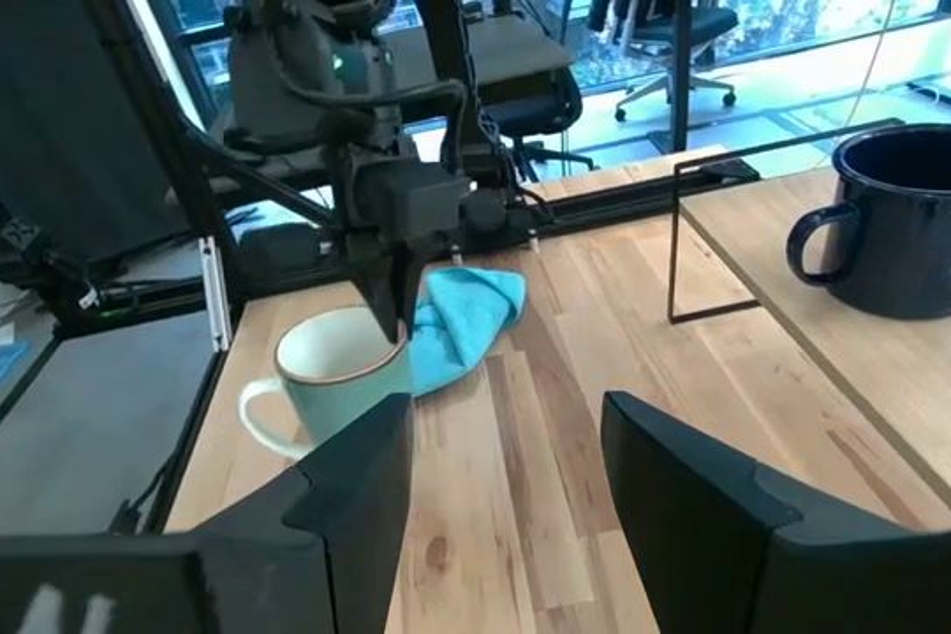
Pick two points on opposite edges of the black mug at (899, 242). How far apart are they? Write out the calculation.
Real size ≈ 12.7 cm
Edge pixels: (899, 127), (899, 317)
Size in pixels = 317 − 127 = 190 px
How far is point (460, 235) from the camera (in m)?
0.802
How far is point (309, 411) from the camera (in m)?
0.347
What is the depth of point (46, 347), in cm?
269.8
